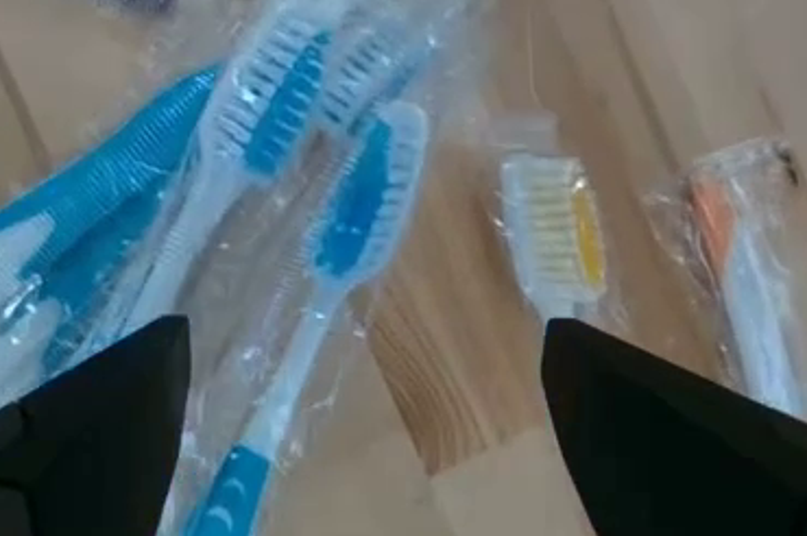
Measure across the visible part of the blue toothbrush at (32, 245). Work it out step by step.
True span ≈ 1.3 cm
Edges: (4, 207), (49, 269)
Span in the image = √((49 - 4)² + (269 - 207)²) = 77 px
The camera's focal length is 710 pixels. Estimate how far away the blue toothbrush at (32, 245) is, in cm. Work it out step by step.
Distance from the camera = focal length × true span / span in the image = 710 × 1.3 / 77 = 12.0 cm
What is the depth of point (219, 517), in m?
0.123
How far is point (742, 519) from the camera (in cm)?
6.5
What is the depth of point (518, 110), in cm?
15.0
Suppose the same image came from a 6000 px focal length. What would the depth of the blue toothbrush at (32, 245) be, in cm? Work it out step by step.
Distance from the camera = focal length × true span / span in the image = 6000 × 1.3 / 77 = 101.3 cm
